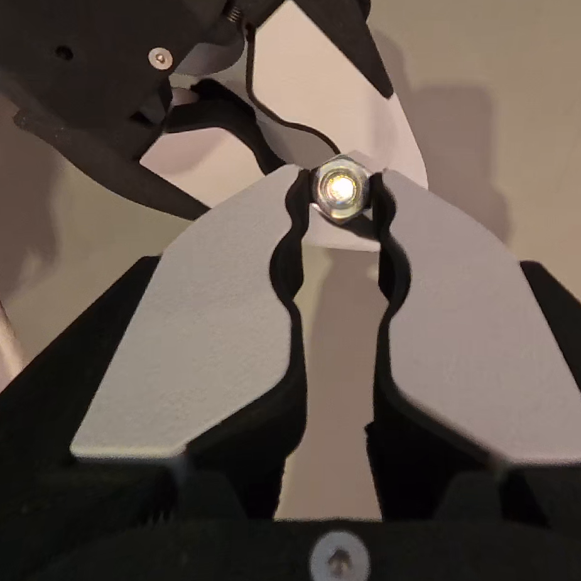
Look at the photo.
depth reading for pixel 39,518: 6.4 cm
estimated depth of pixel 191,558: 5.5 cm
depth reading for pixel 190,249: 9.8 cm
